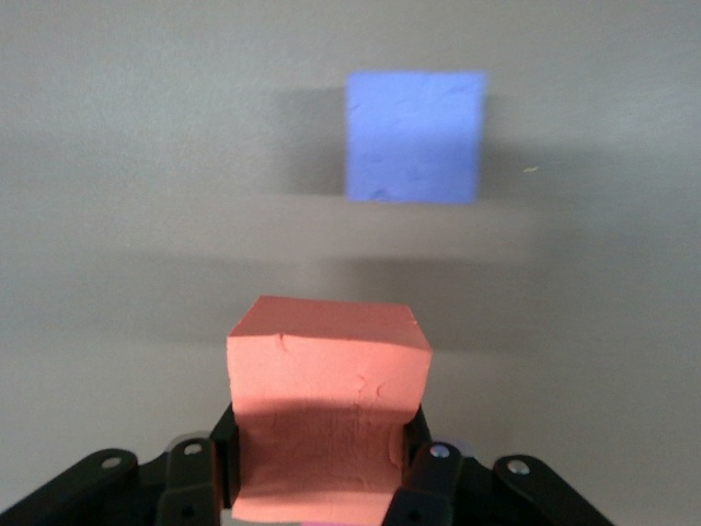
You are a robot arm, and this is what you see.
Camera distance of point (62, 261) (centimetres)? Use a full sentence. From where the picture was taken, point (62, 261) is about 27.4 cm away.
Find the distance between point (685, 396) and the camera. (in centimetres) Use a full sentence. In this image, the depth of point (685, 396) is roughly 29.9 cm.
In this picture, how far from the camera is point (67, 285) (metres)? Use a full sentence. From where the picture was taken, point (67, 285) is about 0.279 m away.
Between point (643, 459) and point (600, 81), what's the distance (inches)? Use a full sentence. The estimated distance from point (600, 81) to point (643, 459) is 10.7 in.
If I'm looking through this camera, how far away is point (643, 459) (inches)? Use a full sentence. Point (643, 459) lies at roughly 12.4 in from the camera.
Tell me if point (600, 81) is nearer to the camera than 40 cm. yes
